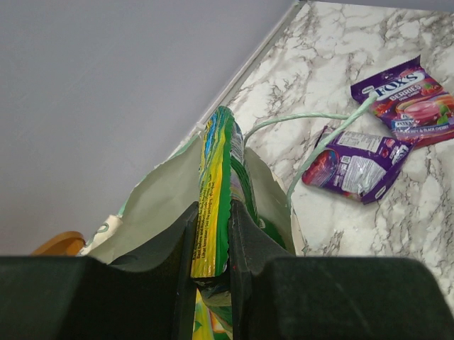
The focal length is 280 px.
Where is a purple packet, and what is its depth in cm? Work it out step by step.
Position in the image: (358, 166)
Endpoints: (323, 151), (397, 176)
Apparent size = sqrt((397 - 323)^2 + (176 - 151)^2) = 78 px
True size: about 11.4 cm
Depth = focal length * true size / apparent size = 280 * 11.4 / 78 = 40.9 cm
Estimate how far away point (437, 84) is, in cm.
47.8
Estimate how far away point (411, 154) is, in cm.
45.1
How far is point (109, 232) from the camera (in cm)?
23.7
